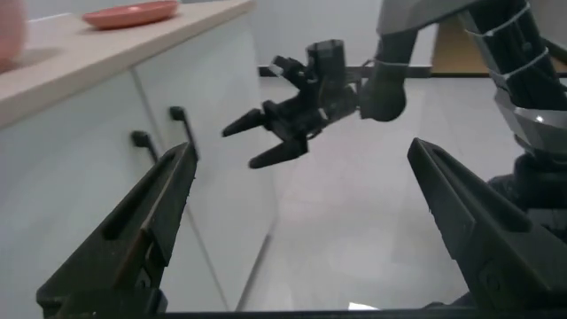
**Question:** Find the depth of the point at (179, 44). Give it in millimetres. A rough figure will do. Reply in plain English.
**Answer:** The camera is 467mm from the point at (179, 44).

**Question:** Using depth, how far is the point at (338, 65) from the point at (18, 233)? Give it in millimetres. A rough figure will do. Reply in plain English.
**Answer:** It comes to 419mm.

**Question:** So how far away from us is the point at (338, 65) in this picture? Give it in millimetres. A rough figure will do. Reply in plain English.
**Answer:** That's 418mm.

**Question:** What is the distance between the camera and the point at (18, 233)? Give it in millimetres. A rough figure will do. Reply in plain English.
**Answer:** About 280mm.

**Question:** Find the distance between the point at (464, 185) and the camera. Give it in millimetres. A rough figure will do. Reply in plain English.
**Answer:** That's 96mm.

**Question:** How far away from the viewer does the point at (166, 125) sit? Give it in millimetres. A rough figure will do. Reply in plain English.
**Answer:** It's roughly 470mm from the lens.

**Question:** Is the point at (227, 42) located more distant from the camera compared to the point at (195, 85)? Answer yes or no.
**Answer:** yes

